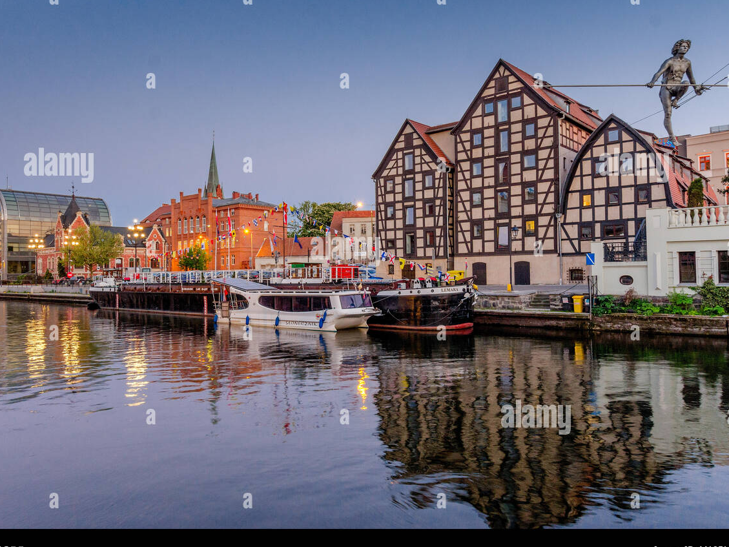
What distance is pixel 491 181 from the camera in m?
51.4

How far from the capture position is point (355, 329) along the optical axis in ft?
120

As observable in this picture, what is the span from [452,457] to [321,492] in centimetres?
309

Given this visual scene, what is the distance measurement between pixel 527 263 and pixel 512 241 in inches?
99.6

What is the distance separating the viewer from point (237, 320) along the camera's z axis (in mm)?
41832

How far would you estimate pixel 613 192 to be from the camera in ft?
146

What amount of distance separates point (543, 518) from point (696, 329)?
25.2 meters

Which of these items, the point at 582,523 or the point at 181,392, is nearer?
the point at 582,523

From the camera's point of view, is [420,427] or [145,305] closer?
[420,427]

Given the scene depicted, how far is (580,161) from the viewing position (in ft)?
150

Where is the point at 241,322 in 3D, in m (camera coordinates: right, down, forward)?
(-9.69, 3.88, 41.38)

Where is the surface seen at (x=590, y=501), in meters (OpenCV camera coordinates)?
(3.70, 3.74, 8.78)

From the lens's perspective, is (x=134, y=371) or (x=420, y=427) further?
(x=134, y=371)

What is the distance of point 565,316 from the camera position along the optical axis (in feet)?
109

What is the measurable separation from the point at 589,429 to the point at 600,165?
121 ft

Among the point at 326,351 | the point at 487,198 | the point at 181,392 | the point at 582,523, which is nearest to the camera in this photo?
the point at 582,523

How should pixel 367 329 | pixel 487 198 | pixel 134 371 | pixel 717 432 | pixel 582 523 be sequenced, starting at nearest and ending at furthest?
pixel 582 523
pixel 717 432
pixel 134 371
pixel 367 329
pixel 487 198

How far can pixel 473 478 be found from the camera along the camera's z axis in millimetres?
9784

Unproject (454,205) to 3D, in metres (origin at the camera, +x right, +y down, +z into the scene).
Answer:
(9.15, -7.00, 54.65)

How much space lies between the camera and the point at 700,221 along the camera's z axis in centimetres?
3160

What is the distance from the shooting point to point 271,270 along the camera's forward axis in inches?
2365

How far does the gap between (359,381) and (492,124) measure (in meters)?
38.7

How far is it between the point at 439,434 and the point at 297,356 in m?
13.8
